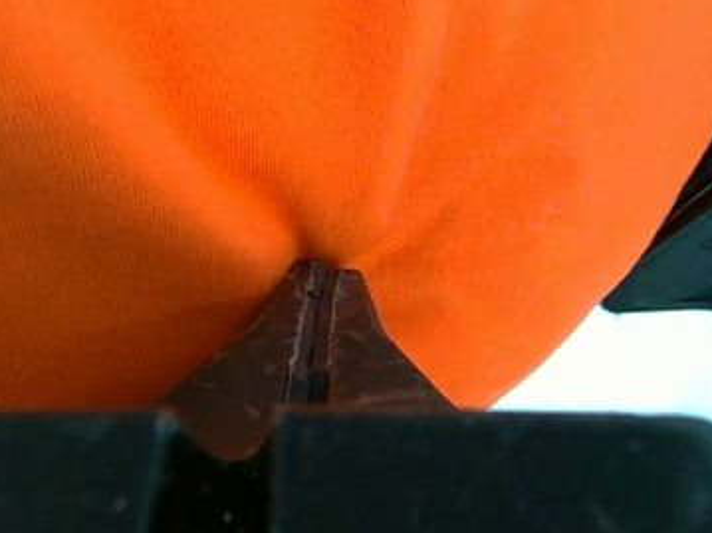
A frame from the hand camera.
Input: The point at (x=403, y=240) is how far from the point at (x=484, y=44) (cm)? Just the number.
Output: 4.3
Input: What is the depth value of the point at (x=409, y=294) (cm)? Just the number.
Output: 16.1
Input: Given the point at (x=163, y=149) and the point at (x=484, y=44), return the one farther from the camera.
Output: point at (x=484, y=44)
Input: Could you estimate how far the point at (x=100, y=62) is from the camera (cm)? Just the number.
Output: 10.7
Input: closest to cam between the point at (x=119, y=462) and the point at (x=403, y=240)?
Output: point at (x=119, y=462)
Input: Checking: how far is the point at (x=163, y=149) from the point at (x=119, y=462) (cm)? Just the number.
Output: 8.5
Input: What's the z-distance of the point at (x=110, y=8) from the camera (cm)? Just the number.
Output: 10.8
